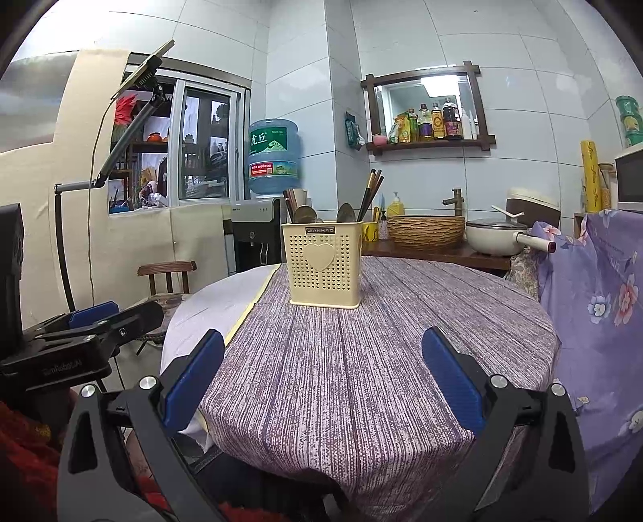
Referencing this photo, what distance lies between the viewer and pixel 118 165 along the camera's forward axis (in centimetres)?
84.6

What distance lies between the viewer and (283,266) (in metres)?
0.79

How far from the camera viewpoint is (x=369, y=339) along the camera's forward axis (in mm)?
325

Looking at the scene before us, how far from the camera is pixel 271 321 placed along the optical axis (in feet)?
1.29

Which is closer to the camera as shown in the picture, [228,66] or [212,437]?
[212,437]

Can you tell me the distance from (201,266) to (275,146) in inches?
26.92

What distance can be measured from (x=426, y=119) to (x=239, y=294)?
4.264ft

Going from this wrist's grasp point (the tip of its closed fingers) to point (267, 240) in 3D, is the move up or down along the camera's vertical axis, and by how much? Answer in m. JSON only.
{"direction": "up", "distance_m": 0.124}

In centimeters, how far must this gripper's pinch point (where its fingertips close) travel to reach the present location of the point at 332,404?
12.6

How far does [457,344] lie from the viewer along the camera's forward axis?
283 mm

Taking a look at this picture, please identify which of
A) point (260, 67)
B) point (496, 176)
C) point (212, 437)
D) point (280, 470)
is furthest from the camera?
point (260, 67)

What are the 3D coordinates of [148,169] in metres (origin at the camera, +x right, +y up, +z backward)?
(-0.905, 0.470, -0.997)

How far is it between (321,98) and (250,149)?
1.512 ft

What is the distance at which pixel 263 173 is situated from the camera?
43.42 inches

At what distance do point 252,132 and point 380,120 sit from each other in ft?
2.60

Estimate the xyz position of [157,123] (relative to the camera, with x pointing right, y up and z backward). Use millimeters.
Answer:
(-940, 776, -1018)

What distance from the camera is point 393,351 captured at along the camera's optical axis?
0.956 ft

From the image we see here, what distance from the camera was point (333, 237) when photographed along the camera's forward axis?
420 mm

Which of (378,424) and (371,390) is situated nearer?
(378,424)

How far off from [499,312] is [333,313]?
0.31 meters

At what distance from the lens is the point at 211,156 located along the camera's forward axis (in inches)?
47.18

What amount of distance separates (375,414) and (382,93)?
5.483 ft

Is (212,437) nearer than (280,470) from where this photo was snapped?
No

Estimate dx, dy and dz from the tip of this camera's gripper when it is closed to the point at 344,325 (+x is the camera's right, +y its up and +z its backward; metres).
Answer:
(0.033, -0.066, -0.249)

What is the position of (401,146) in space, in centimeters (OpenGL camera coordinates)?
(45.2, 64.2, -125.4)

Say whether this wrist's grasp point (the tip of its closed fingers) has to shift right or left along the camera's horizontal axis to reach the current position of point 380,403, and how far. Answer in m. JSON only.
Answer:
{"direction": "right", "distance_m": 0.054}

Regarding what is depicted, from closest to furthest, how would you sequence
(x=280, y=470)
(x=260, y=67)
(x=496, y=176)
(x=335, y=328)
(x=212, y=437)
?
(x=280, y=470) → (x=212, y=437) → (x=335, y=328) → (x=496, y=176) → (x=260, y=67)
